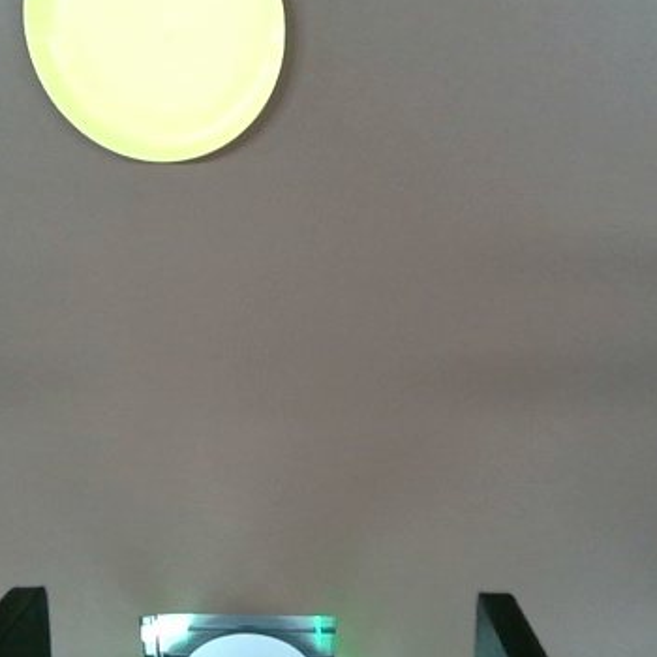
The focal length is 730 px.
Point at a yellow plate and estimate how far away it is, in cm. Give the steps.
Location: (152, 10)
Edge pixels: (25, 27), (284, 27)
Apparent size = 284 − 25 = 259 px
Actual size ≈ 18.5 cm
Distance = focal length × actual size ÷ apparent size = 730 × 18.5 ÷ 259 = 52.1 cm
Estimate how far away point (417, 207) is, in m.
0.579
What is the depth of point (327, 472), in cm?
66.8
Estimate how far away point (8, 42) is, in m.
0.532
